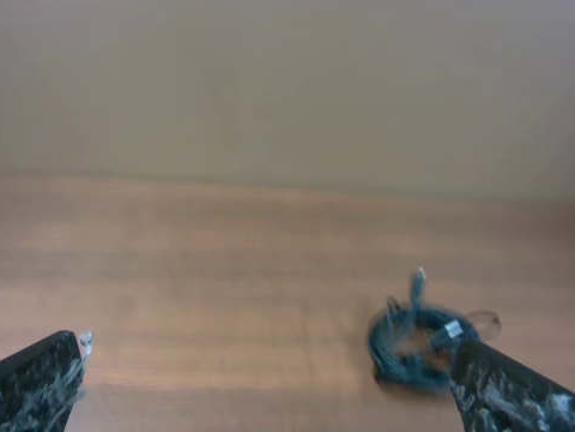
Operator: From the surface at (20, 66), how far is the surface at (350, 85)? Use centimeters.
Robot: A straight line from the surface at (20, 66) to the surface at (350, 85) would be 46.9 cm long.
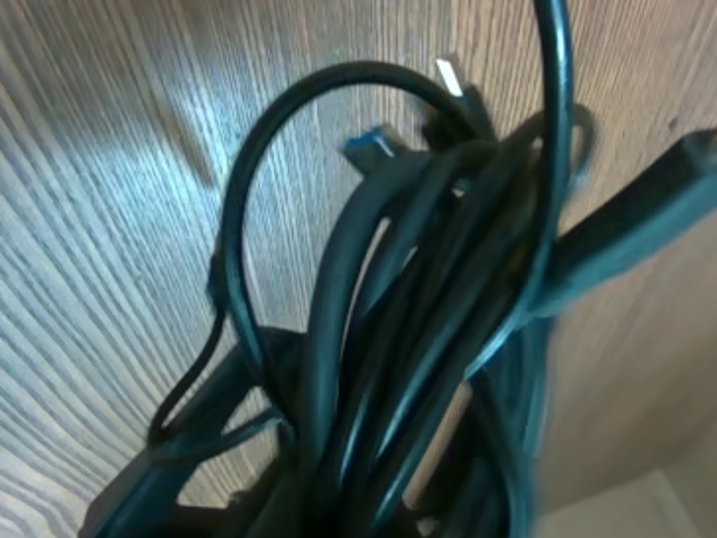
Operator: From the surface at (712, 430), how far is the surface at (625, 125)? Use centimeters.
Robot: A straight line from the surface at (712, 430) to the surface at (625, 125) would be 65.1 cm long.
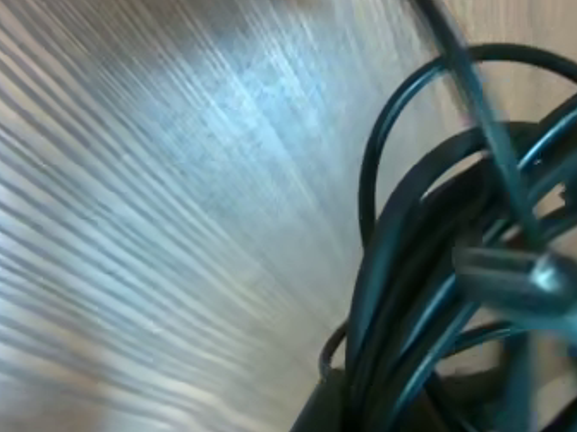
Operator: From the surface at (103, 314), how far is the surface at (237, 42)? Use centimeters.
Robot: A straight line from the surface at (103, 314) to the surface at (237, 42) would be 16.5 cm long.
